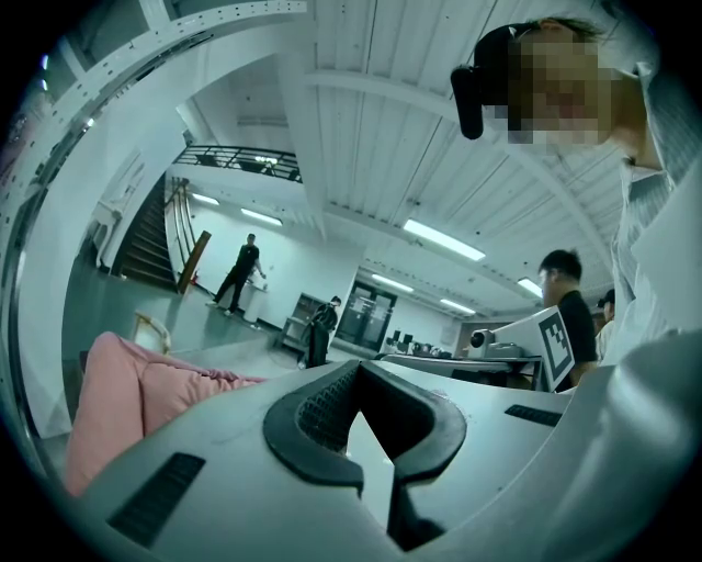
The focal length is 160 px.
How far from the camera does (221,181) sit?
2.937 meters

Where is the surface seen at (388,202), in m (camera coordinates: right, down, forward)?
(0.507, -1.197, 2.402)

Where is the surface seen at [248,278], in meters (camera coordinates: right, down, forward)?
(-2.409, -0.042, 3.356)

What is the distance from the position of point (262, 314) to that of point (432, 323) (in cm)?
478.4

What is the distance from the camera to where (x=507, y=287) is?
2.896 meters

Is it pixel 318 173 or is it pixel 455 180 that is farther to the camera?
pixel 318 173

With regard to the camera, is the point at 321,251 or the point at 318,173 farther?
the point at 321,251

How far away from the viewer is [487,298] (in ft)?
13.344

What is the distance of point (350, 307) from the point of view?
4747 mm

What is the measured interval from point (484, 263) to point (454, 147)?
247.0 cm

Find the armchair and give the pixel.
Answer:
(144,385)

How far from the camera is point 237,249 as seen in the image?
3661 millimetres

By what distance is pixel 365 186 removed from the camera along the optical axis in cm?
223.9

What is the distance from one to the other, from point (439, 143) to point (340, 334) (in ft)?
14.997

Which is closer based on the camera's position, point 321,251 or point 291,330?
point 291,330

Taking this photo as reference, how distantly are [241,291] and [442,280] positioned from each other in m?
5.043

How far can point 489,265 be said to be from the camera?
2791 millimetres

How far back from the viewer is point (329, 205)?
2.900 metres
